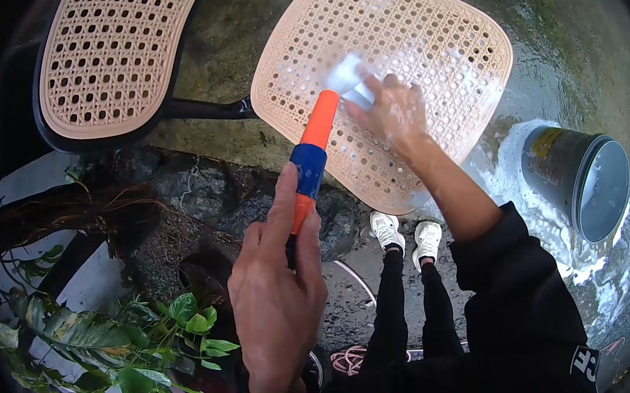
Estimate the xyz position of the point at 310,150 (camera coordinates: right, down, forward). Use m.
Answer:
(-0.004, -0.038, 0.190)

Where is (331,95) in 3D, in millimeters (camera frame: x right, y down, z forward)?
(15, -99, 215)

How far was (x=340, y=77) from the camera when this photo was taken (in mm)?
305

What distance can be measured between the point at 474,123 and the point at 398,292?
1.961 feet

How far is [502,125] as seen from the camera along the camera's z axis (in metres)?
0.597

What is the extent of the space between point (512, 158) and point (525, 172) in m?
0.076

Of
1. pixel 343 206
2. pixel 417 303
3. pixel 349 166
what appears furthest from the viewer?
pixel 417 303

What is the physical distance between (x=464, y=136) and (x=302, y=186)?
0.277m

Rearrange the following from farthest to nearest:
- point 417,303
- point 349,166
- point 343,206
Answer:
point 417,303 > point 343,206 > point 349,166

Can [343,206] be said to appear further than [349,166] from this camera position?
Yes

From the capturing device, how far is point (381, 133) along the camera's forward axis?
276 mm

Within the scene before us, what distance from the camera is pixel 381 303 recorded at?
67.7cm

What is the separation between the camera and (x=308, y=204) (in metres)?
0.175

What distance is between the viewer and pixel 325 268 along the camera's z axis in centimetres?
111.7

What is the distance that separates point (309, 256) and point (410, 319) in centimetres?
124.8

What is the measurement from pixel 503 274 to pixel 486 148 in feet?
2.253

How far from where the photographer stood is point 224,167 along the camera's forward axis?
3.231ft

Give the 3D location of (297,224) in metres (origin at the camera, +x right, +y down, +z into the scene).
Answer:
(-0.012, 0.021, 0.170)

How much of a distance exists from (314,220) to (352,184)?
0.668 ft

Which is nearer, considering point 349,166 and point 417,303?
point 349,166

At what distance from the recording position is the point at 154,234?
1.397 m

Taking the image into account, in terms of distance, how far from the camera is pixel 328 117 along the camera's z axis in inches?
8.23
